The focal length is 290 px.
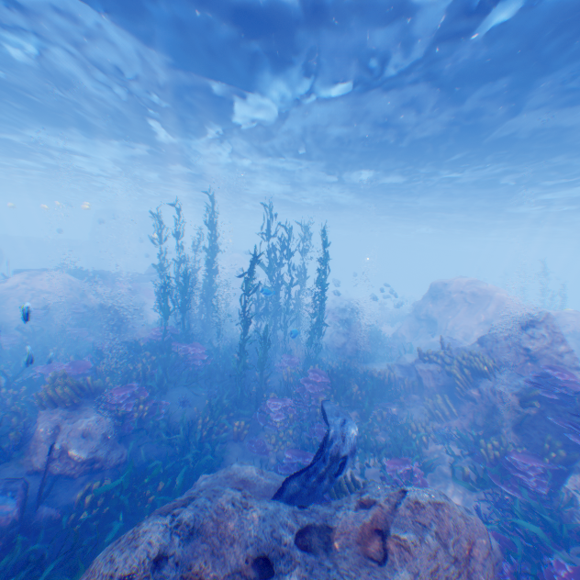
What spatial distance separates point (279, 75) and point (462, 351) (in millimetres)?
12364

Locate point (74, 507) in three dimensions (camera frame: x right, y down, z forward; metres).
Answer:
(-4.87, 4.91, 6.63)

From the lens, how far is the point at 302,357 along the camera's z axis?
51.4 feet

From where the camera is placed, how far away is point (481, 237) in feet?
165

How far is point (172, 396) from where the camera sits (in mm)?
10766

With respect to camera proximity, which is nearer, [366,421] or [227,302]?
[366,421]

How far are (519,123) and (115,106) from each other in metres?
19.4

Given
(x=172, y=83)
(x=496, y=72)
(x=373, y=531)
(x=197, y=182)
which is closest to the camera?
(x=373, y=531)

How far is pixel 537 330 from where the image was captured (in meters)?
9.97

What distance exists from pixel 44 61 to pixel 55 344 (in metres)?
12.4

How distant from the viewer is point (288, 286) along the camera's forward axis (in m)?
14.6

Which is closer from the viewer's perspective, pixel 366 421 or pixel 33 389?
pixel 366 421

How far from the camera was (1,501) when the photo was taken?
543 cm

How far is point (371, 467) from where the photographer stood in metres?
8.57

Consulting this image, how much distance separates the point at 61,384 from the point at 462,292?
68.9 ft

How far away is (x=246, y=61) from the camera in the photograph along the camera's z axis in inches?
421

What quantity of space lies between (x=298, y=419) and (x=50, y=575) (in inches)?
280

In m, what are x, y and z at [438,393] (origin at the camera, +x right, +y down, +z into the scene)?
(5.63, 3.93, 11.14)

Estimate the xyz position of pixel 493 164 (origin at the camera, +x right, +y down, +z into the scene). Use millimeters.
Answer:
(12542, -7720, 18157)

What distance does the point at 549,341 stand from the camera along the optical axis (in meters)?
9.68

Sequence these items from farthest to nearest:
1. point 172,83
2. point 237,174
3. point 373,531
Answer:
1. point 237,174
2. point 172,83
3. point 373,531

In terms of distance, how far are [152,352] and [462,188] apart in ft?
82.3

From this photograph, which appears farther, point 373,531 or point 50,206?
point 50,206
